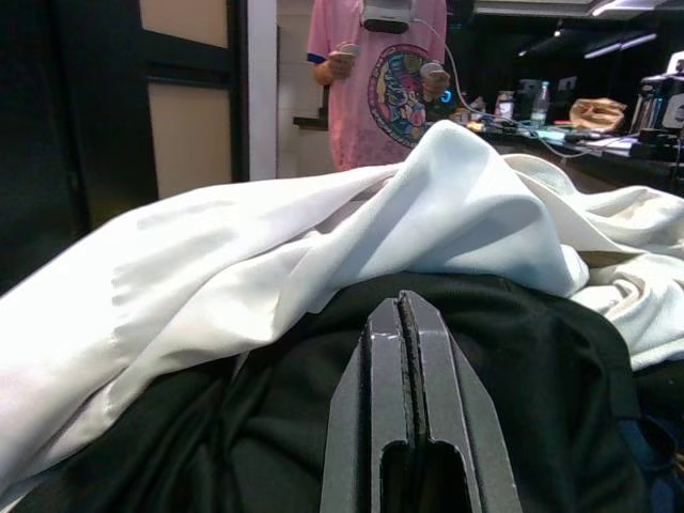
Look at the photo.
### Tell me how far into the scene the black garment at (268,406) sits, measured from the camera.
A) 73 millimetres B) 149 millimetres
B)

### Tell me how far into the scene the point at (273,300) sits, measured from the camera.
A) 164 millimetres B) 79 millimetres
A)

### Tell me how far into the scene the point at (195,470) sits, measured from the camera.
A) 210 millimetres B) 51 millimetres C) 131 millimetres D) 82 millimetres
C)

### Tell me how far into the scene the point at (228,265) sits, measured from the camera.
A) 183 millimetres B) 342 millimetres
A)

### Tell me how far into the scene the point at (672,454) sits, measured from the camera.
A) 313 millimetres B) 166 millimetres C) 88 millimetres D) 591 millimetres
B)

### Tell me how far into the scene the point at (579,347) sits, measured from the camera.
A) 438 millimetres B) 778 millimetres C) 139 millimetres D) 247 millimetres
C)

